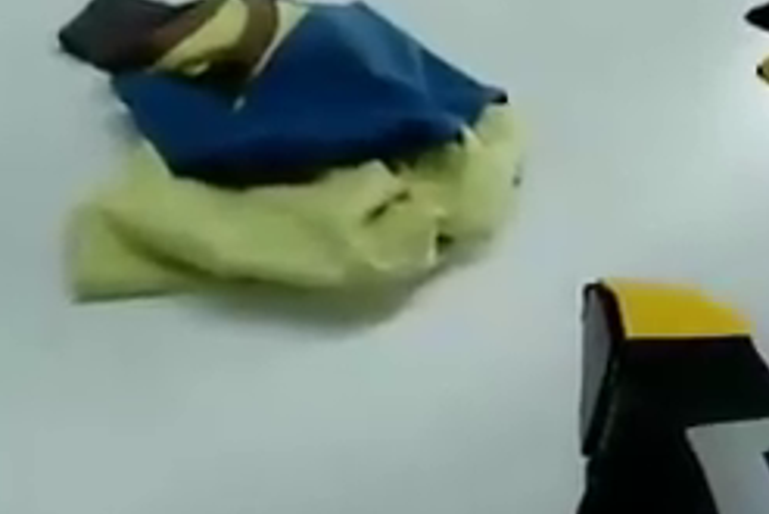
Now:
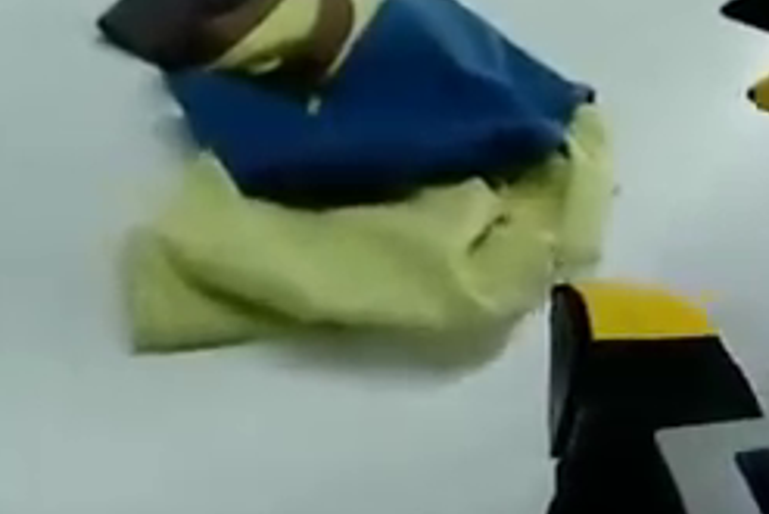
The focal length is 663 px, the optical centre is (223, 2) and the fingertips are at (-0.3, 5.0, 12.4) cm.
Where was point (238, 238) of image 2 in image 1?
[168, 210]
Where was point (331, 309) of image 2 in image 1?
[246, 268]
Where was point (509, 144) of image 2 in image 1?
[411, 134]
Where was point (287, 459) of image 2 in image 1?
[204, 392]
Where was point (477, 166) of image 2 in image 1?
[379, 151]
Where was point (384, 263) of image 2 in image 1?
[297, 232]
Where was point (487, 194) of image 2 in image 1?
[385, 175]
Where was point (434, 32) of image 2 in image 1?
[351, 42]
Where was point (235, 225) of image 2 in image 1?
[165, 200]
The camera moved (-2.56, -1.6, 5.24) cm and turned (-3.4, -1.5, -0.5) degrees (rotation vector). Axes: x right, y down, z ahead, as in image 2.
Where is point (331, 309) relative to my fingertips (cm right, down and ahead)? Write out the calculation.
Same point in image 1: (246, 268)
Lens distortion: too large to triangulate
Estimated depth ≈ 22.3 cm
Right of the camera ≈ 4.0 cm
Down from the camera ≈ 11.3 cm
From the fingertips = (right, down, depth) − fingertips = (4.0, 11.3, 22.3) − (-0.3, 5.0, 12.4) = (4.3, 6.3, 9.9) cm
Is that point where the fingertips would close? no
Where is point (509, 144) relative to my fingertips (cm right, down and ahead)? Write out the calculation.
Same point in image 1: (411, 134)
Lens distortion: too large to triangulate
Estimated depth ≈ 27.8 cm
Right of the camera ≈ 13.0 cm
Down from the camera ≈ 6.5 cm
From the fingertips = (right, down, depth) − fingertips = (13.0, 6.5, 27.8) − (-0.3, 5.0, 12.4) = (13.3, 1.5, 15.4) cm
Is that point where the fingertips would close? no
